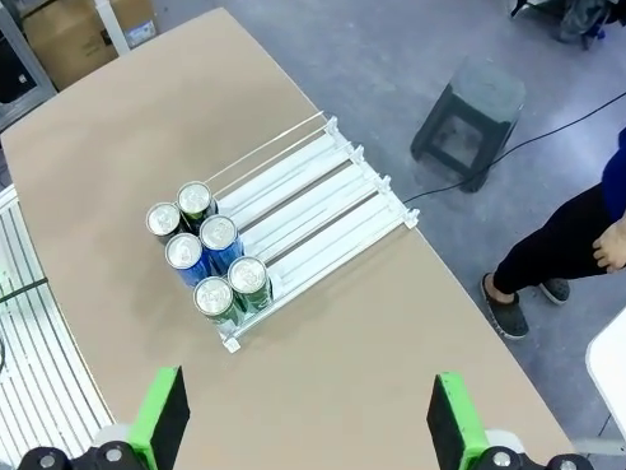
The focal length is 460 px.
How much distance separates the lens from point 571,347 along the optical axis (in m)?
1.492

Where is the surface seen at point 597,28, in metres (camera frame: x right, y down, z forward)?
(1.549, -1.125, 2.009)

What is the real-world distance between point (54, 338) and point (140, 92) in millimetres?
559

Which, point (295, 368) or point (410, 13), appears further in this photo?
point (410, 13)

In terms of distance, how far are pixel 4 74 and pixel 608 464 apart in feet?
10.437

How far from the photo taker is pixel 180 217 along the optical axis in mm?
689

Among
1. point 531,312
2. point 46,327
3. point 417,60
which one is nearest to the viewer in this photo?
point 46,327

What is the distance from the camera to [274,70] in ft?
3.083

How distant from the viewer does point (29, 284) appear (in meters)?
0.845

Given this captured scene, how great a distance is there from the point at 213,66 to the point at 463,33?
1642 millimetres

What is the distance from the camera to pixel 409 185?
1822 millimetres

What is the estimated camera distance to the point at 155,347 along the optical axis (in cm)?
73.9

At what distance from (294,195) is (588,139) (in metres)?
1.665

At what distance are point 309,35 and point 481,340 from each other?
1936 millimetres

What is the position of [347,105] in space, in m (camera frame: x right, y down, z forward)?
(0.158, -0.575, 2.000)

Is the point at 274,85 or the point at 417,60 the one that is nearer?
the point at 274,85

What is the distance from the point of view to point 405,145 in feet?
6.210

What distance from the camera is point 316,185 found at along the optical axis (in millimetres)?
823

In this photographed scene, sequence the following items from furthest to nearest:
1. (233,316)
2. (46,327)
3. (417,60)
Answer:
(417,60)
(46,327)
(233,316)

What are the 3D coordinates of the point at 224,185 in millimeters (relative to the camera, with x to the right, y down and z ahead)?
(-163, -93, 844)

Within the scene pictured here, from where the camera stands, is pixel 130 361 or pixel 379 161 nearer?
pixel 130 361

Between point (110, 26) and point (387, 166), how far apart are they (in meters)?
1.428

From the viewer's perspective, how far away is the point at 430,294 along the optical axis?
720 mm
